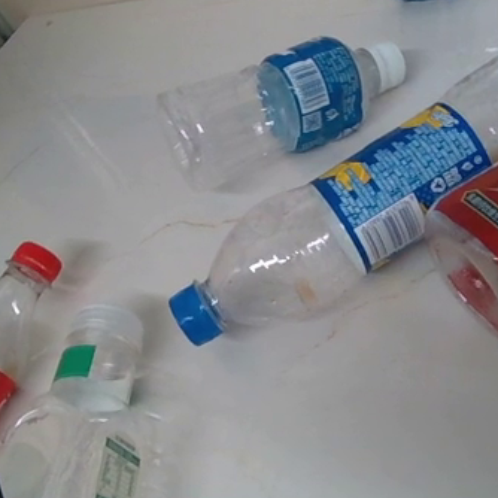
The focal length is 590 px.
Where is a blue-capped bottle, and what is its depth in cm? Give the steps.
Location: (292, 257)
Opposite edges: (353, 157), (410, 244)
Apparent span = √((410 − 353)² + (244 − 157)²) = 104 px
True span ≈ 5.1 cm
Distance from the camera = focal length × true span / apparent span = 590 × 5.1 / 104 = 28.9 cm
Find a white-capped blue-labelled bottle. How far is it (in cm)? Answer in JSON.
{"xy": [300, 100], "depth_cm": 34.4}
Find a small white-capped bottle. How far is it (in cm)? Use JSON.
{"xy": [70, 465], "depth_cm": 26.0}
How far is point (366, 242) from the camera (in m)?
0.28
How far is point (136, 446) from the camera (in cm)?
28.8
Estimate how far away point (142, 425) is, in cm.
31.4
